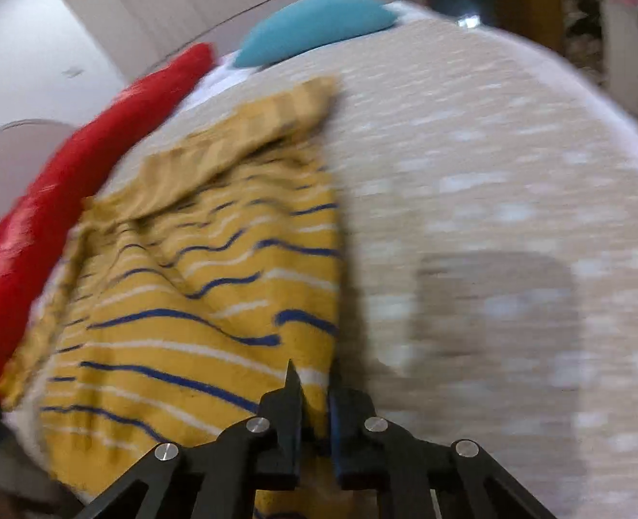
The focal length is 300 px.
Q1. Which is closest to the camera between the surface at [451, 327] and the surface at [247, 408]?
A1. The surface at [247, 408] is nearer the lens.

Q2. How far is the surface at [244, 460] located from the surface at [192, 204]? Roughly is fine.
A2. The distance is about 243 millimeters.

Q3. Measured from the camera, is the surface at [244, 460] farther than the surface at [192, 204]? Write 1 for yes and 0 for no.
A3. 0

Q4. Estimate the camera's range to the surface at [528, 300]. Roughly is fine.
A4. Estimated at 118 millimeters.

